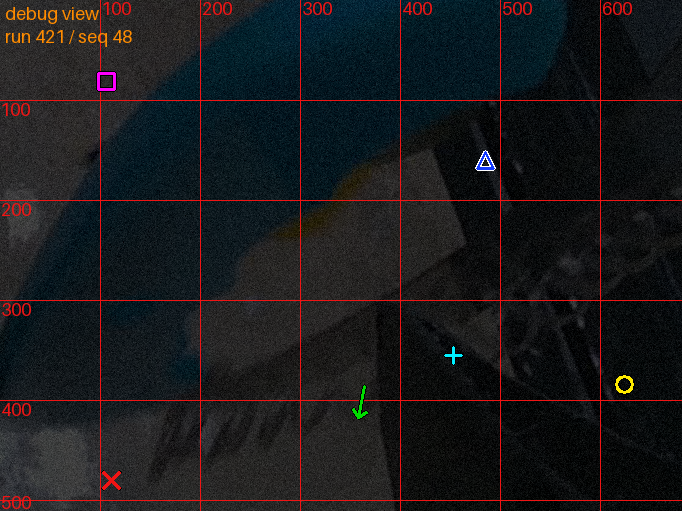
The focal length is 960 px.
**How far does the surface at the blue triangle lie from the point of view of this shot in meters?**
0.443

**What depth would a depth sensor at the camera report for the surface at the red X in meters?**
0.297

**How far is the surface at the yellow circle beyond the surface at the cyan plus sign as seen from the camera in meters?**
0.297

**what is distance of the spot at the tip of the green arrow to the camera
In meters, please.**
0.352

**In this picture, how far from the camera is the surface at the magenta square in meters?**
0.353

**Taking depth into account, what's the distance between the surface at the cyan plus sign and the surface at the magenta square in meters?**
0.264

